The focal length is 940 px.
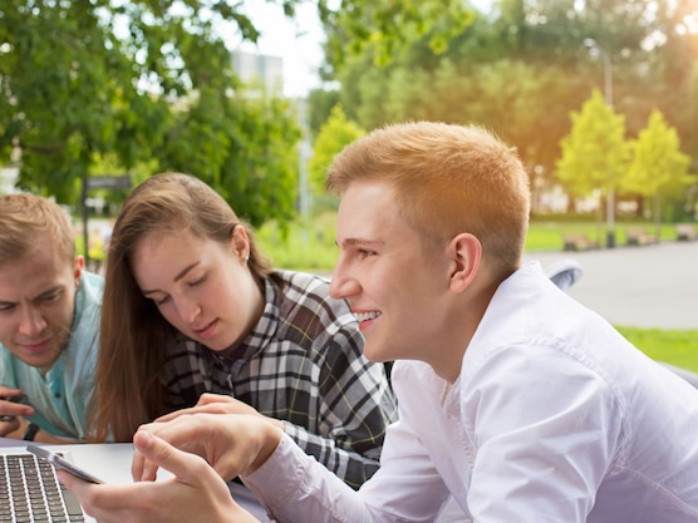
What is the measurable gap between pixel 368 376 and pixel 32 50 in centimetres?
216

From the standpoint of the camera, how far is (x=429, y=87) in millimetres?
7978

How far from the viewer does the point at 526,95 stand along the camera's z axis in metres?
7.34

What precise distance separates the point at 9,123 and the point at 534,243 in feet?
14.8

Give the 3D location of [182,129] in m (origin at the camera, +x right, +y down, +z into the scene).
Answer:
(-0.63, -0.50, 3.59)

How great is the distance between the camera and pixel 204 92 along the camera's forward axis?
11.9 ft

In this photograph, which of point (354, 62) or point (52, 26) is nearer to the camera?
point (52, 26)

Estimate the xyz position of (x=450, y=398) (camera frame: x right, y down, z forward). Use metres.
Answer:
(0.11, 0.15, 1.02)

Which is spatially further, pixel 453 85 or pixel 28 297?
pixel 453 85

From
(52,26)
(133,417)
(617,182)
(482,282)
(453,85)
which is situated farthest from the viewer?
(453,85)

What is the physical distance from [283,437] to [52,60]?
7.76 feet

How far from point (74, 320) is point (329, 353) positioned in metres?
0.51

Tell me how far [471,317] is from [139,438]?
0.34 meters

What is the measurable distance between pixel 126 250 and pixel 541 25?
21.5 ft

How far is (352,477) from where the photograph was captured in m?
1.35

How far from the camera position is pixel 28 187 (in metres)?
3.74

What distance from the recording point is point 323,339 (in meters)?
1.46

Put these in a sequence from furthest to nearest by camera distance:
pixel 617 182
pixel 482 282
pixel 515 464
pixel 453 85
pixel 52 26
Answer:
pixel 453 85 → pixel 617 182 → pixel 52 26 → pixel 482 282 → pixel 515 464

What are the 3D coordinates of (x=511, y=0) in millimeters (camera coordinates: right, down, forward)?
(1333, -2142, 7714)

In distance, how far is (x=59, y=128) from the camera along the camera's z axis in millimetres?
3145

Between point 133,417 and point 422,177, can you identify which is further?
point 133,417

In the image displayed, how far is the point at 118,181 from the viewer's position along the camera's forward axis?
4.38 meters

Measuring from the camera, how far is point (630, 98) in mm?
6458
